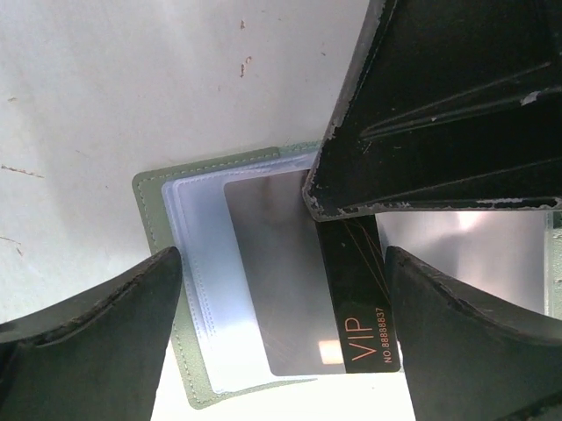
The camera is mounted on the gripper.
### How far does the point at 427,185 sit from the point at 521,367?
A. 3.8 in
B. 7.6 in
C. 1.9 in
C.

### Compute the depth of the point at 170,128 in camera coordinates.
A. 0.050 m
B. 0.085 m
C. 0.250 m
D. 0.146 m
D.

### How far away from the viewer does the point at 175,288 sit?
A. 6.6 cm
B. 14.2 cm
B.

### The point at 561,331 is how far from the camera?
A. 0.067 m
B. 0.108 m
A.

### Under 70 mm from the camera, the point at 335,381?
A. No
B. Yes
A.

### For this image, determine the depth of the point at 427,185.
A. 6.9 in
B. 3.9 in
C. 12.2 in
B.

